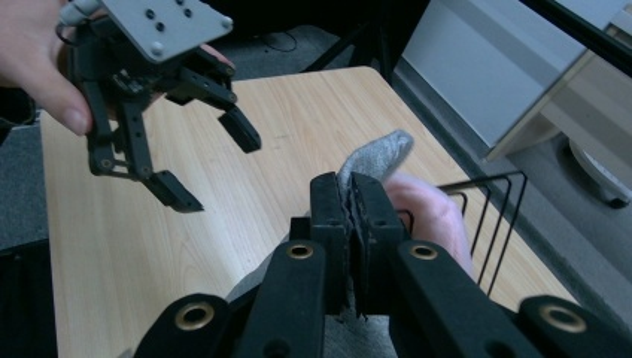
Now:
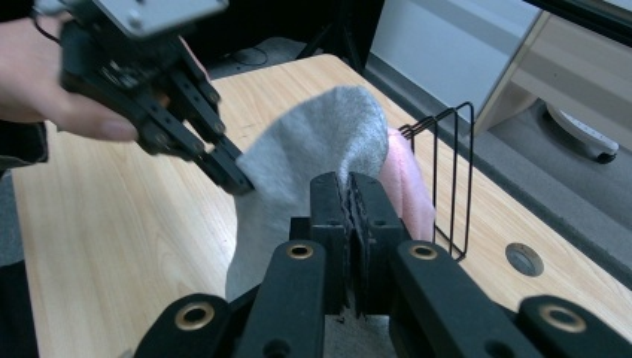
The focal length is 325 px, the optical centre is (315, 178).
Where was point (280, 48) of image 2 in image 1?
[311, 36]
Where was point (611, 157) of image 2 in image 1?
[624, 204]
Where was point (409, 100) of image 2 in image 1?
[432, 112]
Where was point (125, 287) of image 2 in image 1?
[147, 296]
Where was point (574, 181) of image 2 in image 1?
[583, 222]
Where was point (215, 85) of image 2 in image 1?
[252, 85]
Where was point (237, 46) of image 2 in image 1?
[267, 29]
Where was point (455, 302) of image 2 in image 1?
on the gripper
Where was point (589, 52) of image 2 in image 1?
[628, 100]
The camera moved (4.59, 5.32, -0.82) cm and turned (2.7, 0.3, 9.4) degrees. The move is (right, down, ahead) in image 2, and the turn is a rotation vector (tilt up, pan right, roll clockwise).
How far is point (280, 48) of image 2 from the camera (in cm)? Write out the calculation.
Match in image 1: (311, 36)
Lens distortion: small
Corrected for the turn = (311, 36) rotated by (-2.7, -0.3, -9.4) degrees = (288, 56)
Shift in x = 288 - 280 = 8 px, too small to triangulate
Estimated depth ~ 187.2 cm
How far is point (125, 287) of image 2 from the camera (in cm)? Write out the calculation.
Match in image 1: (147, 296)
Lens distortion: small
Corrected for the turn = (147, 296) rotated by (-2.7, -0.3, -9.4) degrees = (165, 341)
Shift in y = 341 - 287 = 54 px
Pixels from centre = 341 - 178 = 163 px
Depth = (focal length * move down - pixels from centre * move ahead) / shift = (325 * 5.32 - 163 * (-0.82)) / 54 = (1729 - (-133.66)) / 54 = 1862.66 / 54 = 34.5 cm
